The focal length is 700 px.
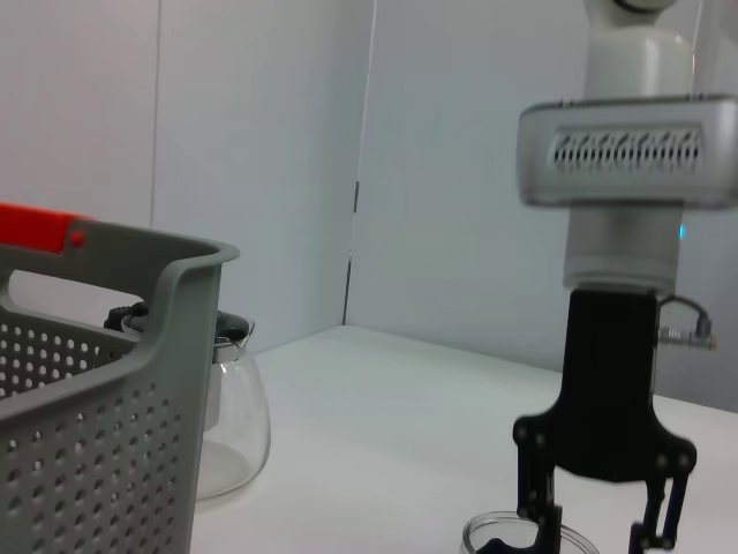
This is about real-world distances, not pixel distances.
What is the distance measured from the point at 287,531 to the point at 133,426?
0.21 meters

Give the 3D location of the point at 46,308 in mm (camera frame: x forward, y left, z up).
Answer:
(566, 251, -22)

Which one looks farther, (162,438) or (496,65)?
(496,65)

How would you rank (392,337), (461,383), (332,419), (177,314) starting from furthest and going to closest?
(392,337), (461,383), (332,419), (177,314)

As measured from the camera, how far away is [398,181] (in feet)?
3.21

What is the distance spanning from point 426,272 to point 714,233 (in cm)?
35.9

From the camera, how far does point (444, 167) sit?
95.1 centimetres

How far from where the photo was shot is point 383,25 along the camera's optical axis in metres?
0.96

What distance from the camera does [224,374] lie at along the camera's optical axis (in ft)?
1.60

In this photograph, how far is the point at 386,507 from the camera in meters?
0.51

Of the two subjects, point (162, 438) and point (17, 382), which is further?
point (17, 382)

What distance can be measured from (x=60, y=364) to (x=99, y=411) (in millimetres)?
170

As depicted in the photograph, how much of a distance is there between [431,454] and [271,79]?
1.439 feet

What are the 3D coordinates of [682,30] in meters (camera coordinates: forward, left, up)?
(0.836, -0.378, 0.296)

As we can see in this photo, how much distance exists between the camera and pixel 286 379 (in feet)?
2.52

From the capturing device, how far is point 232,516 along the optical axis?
18.74 inches

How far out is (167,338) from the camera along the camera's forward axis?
0.30m

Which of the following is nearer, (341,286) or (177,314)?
(177,314)

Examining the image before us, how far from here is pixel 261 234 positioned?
81.0 centimetres

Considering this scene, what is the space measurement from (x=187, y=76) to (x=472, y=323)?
0.51m

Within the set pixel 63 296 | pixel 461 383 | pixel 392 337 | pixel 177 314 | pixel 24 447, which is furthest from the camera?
pixel 392 337

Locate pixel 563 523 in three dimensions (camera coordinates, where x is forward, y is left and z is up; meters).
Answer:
(0.516, -0.147, -0.177)

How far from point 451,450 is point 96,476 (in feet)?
1.31
